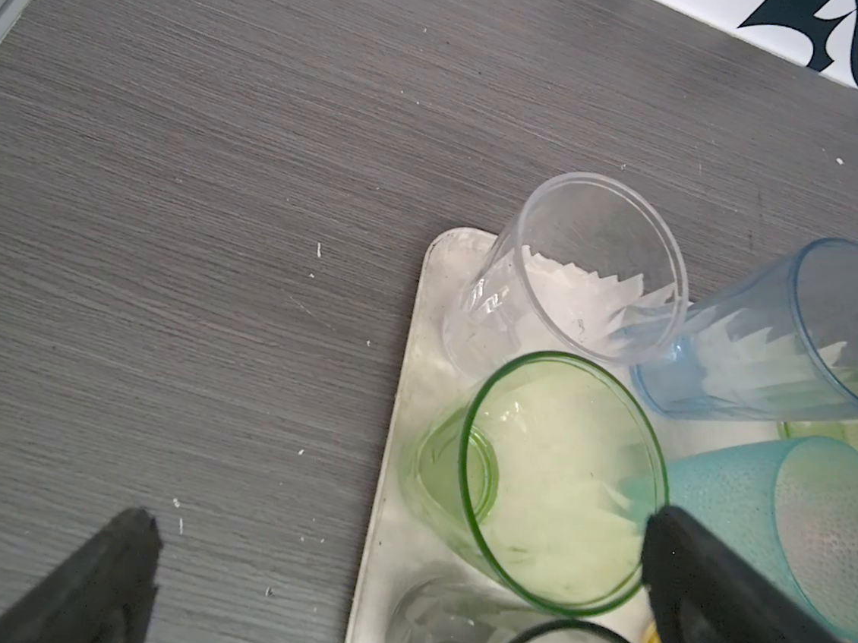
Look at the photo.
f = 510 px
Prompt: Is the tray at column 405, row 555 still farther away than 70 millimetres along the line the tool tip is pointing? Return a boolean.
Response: true

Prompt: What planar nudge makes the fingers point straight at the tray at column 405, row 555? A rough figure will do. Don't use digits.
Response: right eight millimetres; down one hundred eighty-two millimetres

